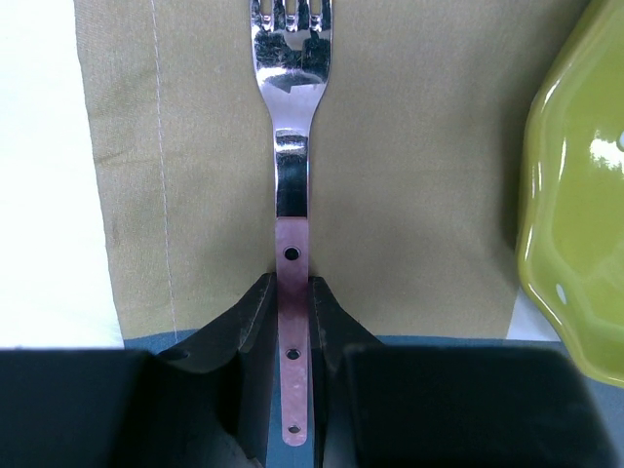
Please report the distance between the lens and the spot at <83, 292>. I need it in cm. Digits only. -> 15
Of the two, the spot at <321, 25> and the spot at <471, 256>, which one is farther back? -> spot at <471, 256>
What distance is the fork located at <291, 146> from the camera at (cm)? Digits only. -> 12
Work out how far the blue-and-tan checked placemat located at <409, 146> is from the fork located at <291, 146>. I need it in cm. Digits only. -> 4
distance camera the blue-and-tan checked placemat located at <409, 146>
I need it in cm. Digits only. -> 12
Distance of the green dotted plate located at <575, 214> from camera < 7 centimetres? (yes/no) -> no
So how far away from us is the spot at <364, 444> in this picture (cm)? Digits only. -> 3
